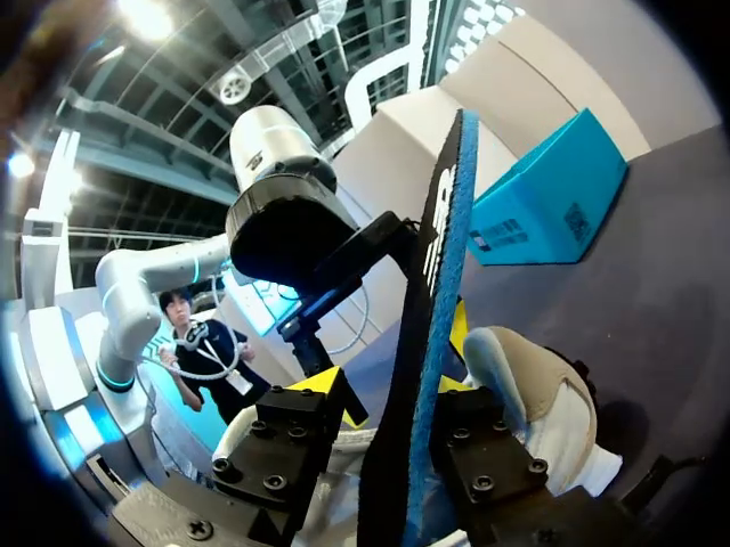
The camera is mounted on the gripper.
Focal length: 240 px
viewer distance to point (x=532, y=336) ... 0.227 meters
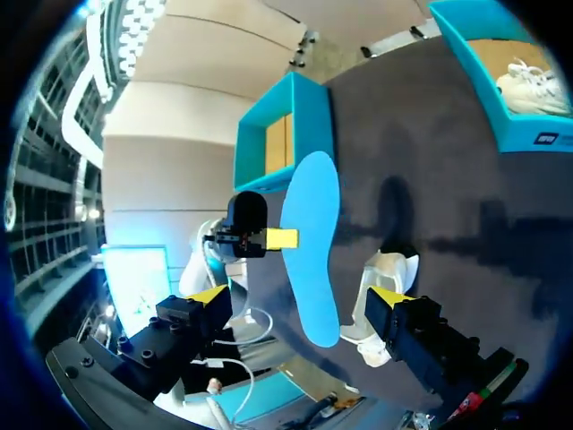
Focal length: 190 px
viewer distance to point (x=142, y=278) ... 1.134 meters
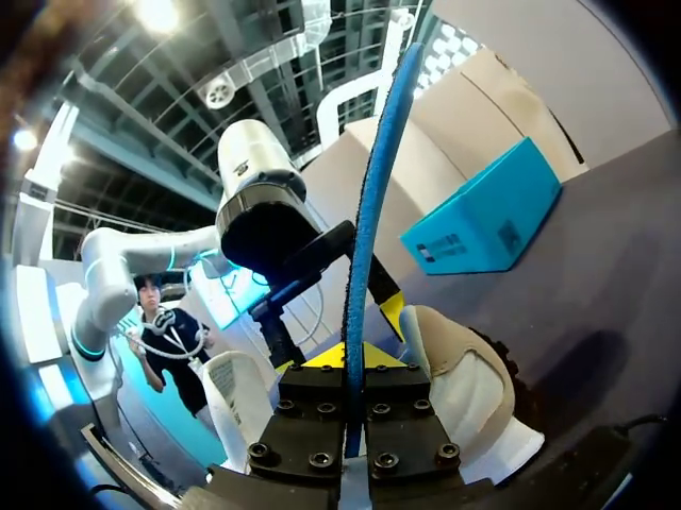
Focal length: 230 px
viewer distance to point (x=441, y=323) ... 0.106 meters
